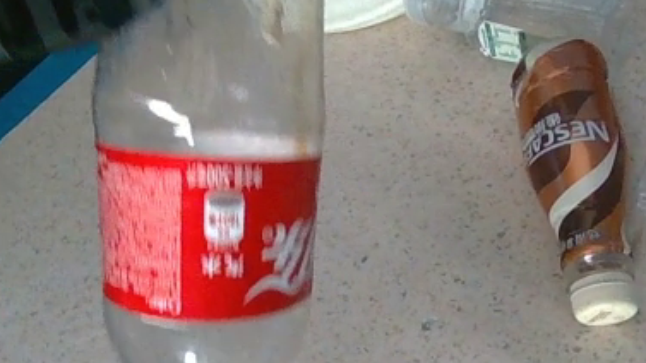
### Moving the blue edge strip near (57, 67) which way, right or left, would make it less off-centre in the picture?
right

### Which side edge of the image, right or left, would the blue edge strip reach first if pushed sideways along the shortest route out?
left

